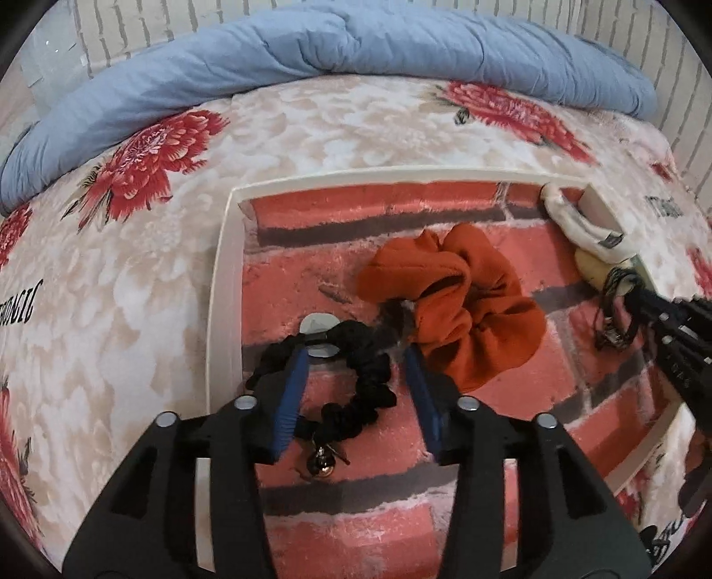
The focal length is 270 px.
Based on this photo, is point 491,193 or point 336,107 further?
point 336,107

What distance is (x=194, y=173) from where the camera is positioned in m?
0.235

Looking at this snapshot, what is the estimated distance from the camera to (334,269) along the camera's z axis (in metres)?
0.167

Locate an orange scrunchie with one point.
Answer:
(463, 307)

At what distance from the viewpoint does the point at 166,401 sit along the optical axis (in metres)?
0.122

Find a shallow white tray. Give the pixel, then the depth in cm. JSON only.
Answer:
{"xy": [228, 285], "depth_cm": 14.1}

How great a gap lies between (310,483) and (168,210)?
9.57 inches

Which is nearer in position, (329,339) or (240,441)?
(240,441)

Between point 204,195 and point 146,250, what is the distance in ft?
0.237

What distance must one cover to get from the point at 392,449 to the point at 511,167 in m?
0.269

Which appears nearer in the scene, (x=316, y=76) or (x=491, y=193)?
(x=491, y=193)

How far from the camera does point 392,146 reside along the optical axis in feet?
0.794

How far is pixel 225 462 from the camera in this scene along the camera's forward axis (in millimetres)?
50

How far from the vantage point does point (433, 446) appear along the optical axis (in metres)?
0.064

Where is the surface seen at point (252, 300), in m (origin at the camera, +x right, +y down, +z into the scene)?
(-0.061, 0.010, 0.155)

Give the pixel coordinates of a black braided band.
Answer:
[356, 370]

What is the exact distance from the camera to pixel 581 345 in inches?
5.55

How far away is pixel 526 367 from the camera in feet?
0.446

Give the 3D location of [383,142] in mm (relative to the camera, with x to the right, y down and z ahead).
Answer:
(28, -139, 246)

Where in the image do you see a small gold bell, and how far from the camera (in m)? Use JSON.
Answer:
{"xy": [325, 461], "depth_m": 0.105}

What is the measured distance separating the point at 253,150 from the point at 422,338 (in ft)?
0.810
